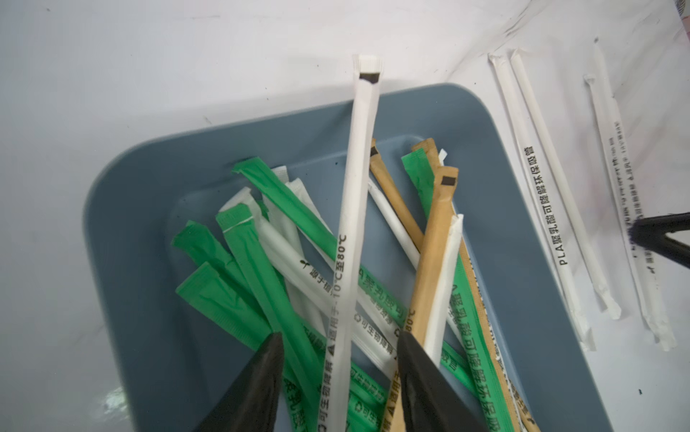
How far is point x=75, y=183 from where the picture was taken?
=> 10.9 cm.
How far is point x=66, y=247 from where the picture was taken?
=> 10.5 cm.
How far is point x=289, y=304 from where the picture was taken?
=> 10.9 cm.
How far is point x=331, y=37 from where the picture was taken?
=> 16.3 cm.
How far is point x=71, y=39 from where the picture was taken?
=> 11.8 cm.
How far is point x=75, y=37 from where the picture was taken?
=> 11.9 cm.
